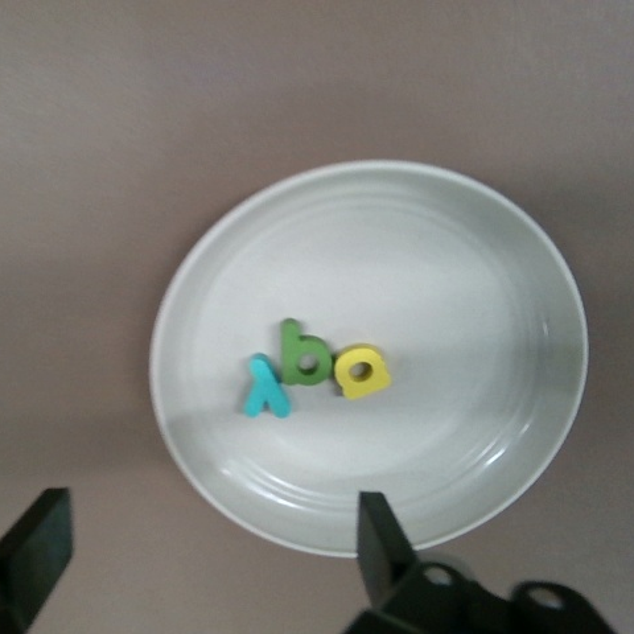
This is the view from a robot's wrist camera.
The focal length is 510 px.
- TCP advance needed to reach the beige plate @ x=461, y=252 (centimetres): 7.7
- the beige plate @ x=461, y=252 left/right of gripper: right
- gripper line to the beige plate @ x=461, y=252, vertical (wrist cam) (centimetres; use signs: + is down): -8.1
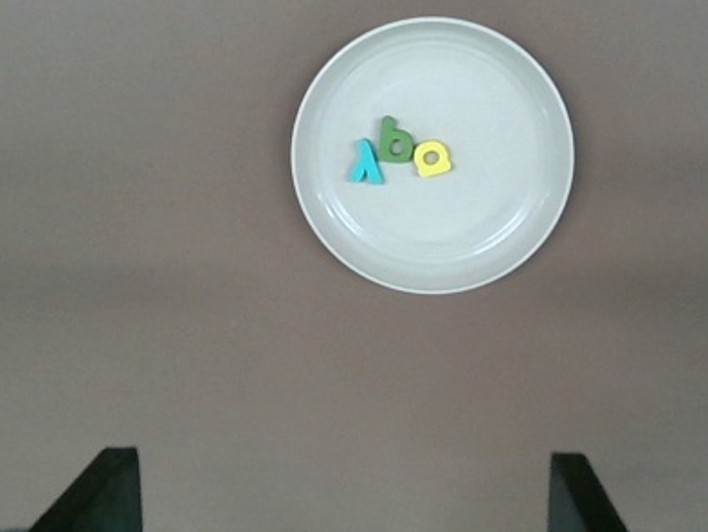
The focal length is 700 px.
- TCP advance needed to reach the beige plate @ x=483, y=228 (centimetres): 36.1
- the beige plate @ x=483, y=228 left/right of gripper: right
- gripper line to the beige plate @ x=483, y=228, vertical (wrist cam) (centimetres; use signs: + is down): -0.7
